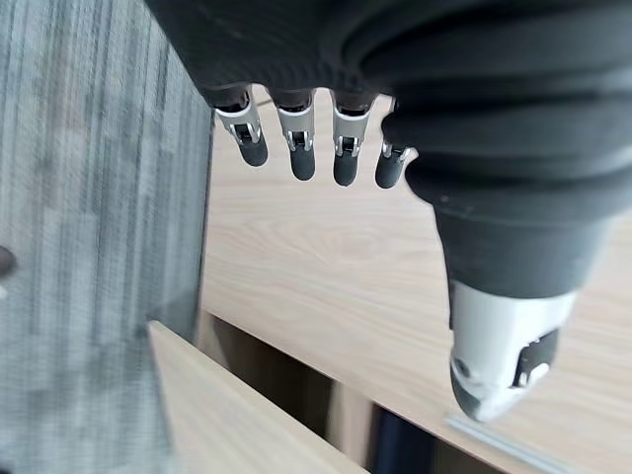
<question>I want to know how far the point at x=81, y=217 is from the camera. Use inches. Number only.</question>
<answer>22.0</answer>
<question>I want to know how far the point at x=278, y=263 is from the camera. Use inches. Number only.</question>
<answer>20.2</answer>
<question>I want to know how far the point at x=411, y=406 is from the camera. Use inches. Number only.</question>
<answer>14.0</answer>
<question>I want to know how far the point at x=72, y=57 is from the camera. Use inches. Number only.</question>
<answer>20.3</answer>
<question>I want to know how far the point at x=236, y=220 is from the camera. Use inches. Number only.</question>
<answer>23.9</answer>
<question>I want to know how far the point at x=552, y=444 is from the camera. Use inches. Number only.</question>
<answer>10.5</answer>
